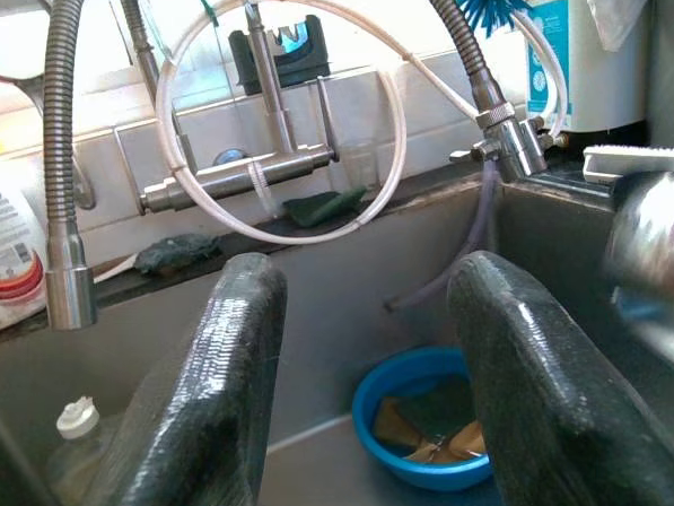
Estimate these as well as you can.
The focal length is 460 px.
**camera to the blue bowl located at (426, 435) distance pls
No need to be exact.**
44 centimetres.

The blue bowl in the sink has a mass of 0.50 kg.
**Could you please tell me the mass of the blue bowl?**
The blue bowl has a mass of 0.50 kg.

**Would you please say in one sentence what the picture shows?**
The picture shows a robot gripper's view of a sink area with taps, hoses and various cleaning items.

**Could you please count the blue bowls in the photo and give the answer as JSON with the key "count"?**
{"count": 1}

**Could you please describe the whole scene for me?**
The camera looks over two dark gripper fingers into a grey sink, where a blue bowl holds some brown and dark green items. Behind the sink are metal taps, flexible metal hoses and a looped pale tube in front of a tiled wall. Bottles and cleaning items sit in and around the sink.

